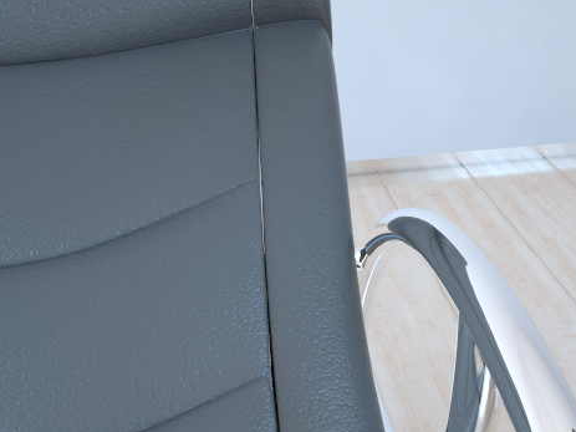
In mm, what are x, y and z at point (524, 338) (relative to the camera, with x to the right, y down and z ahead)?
(119, 61, 545)

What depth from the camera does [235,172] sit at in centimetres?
99

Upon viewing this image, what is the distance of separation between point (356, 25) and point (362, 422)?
2315mm

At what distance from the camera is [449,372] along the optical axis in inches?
76.8

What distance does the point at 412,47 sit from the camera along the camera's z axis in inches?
120

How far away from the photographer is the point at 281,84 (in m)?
1.07

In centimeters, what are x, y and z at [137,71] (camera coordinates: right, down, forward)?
(-15, -14, 112)

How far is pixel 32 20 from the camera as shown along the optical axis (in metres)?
1.14

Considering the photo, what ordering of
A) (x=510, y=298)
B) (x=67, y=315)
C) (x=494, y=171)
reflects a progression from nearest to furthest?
(x=510, y=298), (x=67, y=315), (x=494, y=171)

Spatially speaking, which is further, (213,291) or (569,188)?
(569,188)

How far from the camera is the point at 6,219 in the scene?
3.30ft

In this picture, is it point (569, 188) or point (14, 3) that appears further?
point (569, 188)

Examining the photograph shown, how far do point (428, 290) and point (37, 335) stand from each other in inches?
58.5

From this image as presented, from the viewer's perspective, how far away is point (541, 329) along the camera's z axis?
2.09 metres

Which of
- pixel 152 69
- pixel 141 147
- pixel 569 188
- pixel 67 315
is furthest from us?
pixel 569 188

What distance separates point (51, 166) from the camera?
40.9 inches

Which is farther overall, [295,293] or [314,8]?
[314,8]

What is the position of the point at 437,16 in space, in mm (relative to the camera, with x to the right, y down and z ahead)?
(412, -550, 3034)

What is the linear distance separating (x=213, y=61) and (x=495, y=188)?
6.36 ft

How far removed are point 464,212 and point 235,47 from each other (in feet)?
5.67

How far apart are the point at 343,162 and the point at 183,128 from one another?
15 centimetres

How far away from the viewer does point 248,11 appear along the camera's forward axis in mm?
1145

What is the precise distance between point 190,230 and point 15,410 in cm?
20
